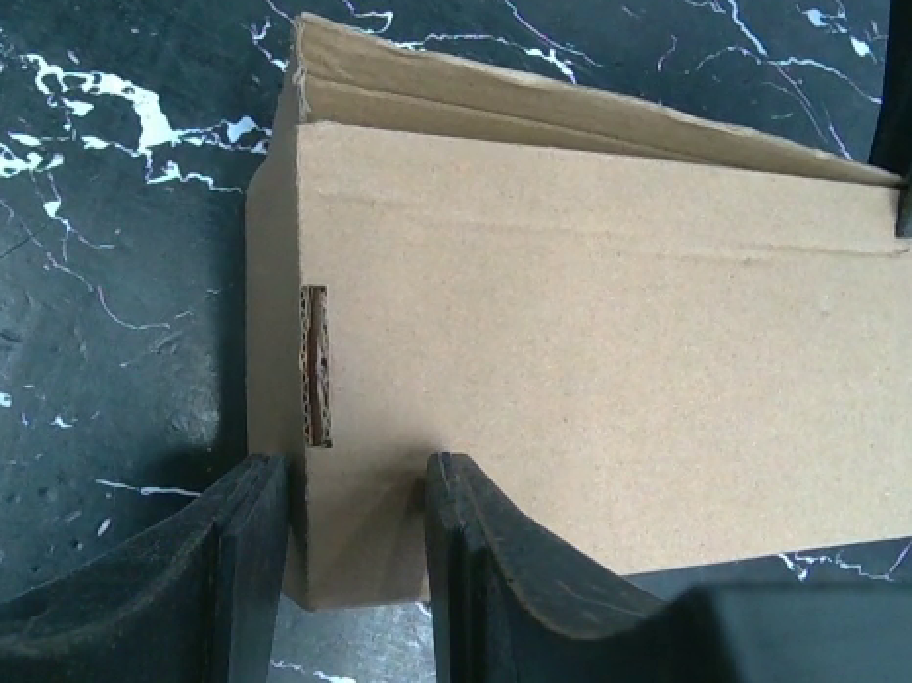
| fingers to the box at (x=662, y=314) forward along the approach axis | 4 centimeters |
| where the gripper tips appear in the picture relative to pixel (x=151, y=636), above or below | above |
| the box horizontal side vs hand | right |
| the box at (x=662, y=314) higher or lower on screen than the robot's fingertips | higher |
